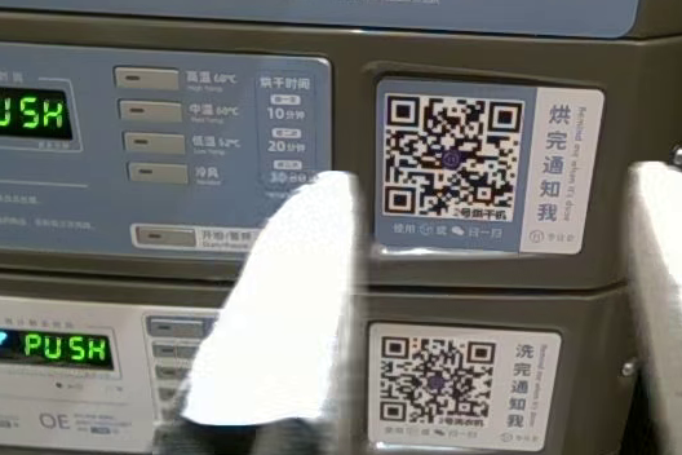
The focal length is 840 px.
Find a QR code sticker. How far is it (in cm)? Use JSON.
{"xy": [452, 136], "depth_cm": 37.5}
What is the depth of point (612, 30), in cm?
35.0
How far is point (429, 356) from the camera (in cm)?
44.1
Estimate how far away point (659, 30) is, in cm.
35.4
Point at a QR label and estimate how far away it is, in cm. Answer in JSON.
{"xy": [457, 379], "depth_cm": 45.0}
